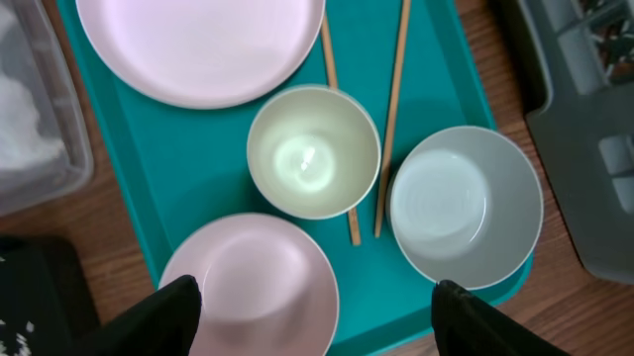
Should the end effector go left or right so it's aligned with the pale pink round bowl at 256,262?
left
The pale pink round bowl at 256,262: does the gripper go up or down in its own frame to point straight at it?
down
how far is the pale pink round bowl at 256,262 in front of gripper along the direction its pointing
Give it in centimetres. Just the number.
13.1
